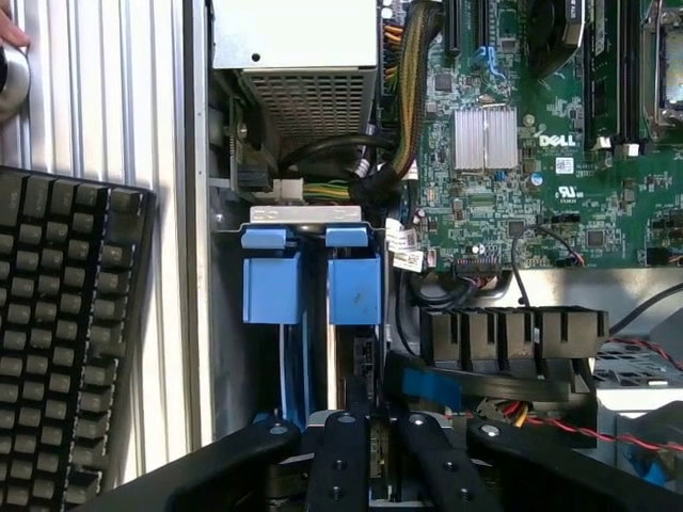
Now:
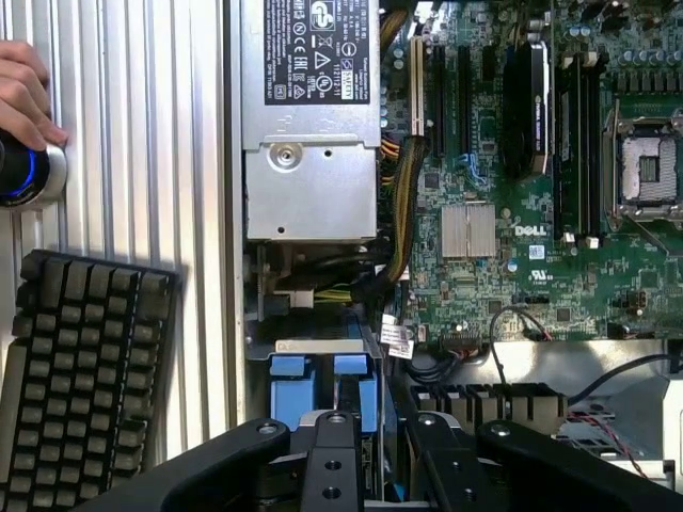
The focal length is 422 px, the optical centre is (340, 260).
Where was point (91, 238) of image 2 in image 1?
[58, 156]
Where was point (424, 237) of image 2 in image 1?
[434, 147]
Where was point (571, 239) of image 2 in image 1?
[606, 144]
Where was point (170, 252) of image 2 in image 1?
[147, 170]
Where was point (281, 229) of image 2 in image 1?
[255, 57]
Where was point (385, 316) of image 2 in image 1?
[389, 220]
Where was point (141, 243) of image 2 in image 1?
[114, 161]
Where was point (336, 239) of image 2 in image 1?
[326, 71]
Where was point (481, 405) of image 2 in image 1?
[505, 323]
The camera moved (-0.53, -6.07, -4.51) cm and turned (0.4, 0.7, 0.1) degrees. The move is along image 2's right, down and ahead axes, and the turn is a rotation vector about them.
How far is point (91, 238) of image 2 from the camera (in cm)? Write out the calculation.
Match in image 1: (58, 156)
Lens distortion: small
Without the rotation = (58, 156) rotated by (-0.4, -0.7, -0.1) degrees = (51, 159)
Shift in y = 159 − 238 = -79 px
Pixels from centre = 159 − 260 = -101 px
Depth = (focal length × move down − pixels from centre × move ahead) / shift = (422 × (-6.07) − (-101) × (-4.51)) / (-79) = (-2561.54 − 455.51) / (-79) = -3017.05 / (-79) = 38.2 cm
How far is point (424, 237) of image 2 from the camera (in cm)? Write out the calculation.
Match in image 1: (434, 147)
Lens distortion: small
Without the rotation = (434, 147) rotated by (-0.4, -0.7, -0.1) degrees = (428, 150)
Shift in y = 150 − 237 = -87 px
Pixels from centre = 150 − 260 = -110 px
Depth = (focal length × move down − pixels from centre × move ahead) / shift = (422 × (-6.07) − (-110) × (-4.51)) / (-87) = (-2561.54 − 496.1) / (-87) = -3057.64 / (-87) = 35.1 cm
